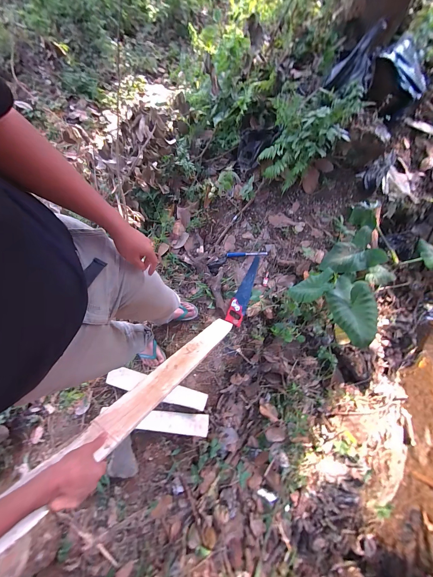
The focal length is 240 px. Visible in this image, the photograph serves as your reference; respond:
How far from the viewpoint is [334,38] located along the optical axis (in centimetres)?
124.4

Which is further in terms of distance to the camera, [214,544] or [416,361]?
[416,361]

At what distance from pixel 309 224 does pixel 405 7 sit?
1.056m

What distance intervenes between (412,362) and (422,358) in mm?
65

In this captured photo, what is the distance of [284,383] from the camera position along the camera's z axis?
1.257 meters

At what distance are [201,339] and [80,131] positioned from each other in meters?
1.956

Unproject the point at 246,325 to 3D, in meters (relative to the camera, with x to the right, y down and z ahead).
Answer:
(0.165, 0.201, 1.285)

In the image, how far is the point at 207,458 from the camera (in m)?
1.144

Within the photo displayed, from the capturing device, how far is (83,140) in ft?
6.174

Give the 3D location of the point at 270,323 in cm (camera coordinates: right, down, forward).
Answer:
(30.1, 19.2, 131.1)

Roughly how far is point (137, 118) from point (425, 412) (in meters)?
2.511

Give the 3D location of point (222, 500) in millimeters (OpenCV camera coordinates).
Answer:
(29, 1046, 1164)

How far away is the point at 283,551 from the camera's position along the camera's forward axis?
1.139 m

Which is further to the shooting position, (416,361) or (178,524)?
(416,361)

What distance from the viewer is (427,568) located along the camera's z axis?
4.167ft

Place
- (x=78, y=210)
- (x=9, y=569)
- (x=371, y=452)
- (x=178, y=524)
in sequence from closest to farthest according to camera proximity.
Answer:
(x=78, y=210) < (x=9, y=569) < (x=178, y=524) < (x=371, y=452)

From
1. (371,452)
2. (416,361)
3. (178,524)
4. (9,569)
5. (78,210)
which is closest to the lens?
(78,210)

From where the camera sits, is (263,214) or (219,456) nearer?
(219,456)

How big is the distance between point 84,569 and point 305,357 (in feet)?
4.171

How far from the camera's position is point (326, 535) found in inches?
45.83

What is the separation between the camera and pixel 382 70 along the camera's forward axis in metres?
1.150

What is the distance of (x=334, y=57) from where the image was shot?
124.3cm

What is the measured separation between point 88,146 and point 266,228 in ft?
5.322
